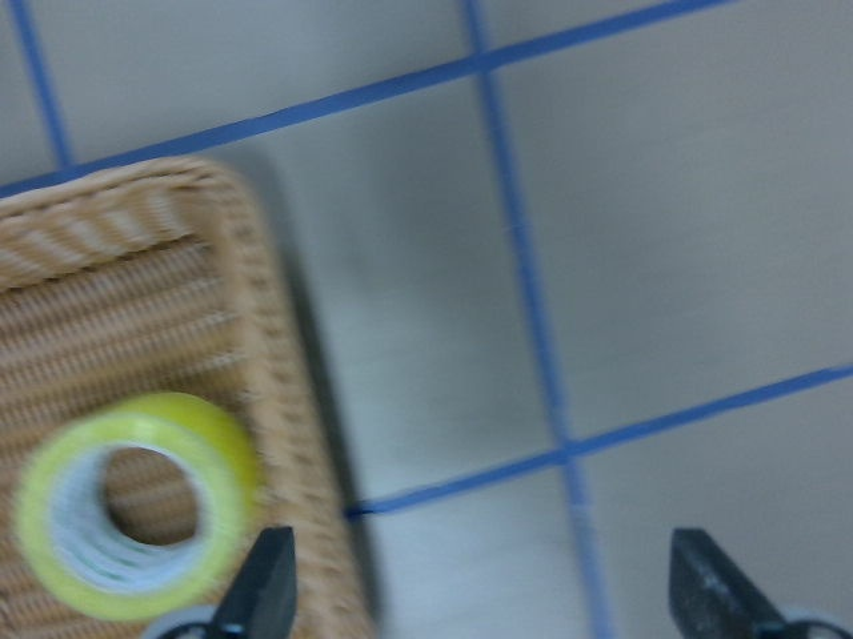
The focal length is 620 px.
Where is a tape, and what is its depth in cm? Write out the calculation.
Pixel: (108, 575)
Edges: (102, 413), (179, 606)
Size in the image = sqrt((179 - 102)^2 + (606 - 413)^2) = 208 px
True size: about 11.1 cm
Distance from the camera = focal length * true size / size in the image = 620 * 11.1 / 208 = 33.1 cm
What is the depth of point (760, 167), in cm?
36.0
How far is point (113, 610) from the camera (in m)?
0.32
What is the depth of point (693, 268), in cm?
36.9
